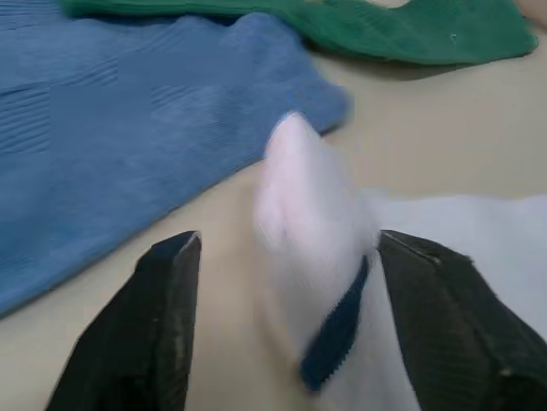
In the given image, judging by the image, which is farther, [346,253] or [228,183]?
[228,183]

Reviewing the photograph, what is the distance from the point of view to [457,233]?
0.15 m

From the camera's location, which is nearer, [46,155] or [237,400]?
[237,400]

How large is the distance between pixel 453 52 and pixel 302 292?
215 millimetres

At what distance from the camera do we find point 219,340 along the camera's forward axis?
101 millimetres

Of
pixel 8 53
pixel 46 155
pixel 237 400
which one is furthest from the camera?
pixel 8 53

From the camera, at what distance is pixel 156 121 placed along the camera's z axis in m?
0.15

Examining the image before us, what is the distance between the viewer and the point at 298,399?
94mm

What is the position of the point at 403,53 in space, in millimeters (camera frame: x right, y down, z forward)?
(70, -82, 228)

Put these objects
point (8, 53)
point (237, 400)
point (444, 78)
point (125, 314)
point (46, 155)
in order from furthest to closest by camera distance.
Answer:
point (444, 78), point (8, 53), point (46, 155), point (237, 400), point (125, 314)

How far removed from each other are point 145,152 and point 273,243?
0.181 ft

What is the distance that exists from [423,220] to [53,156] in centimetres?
12.5

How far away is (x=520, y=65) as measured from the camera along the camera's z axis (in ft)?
0.95

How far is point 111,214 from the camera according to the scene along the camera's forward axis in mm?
116

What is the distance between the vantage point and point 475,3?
330mm

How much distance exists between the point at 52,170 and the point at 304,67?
4.98 inches

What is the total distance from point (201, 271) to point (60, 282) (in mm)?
36

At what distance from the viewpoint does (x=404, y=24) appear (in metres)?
0.25

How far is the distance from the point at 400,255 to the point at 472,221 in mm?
85

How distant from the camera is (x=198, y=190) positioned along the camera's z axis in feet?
0.44

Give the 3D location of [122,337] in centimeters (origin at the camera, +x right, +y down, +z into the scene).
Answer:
(-2.2, 1.9, 6.0)

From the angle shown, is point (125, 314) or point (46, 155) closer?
point (125, 314)

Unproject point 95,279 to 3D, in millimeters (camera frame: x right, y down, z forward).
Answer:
(-46, 19, 106)
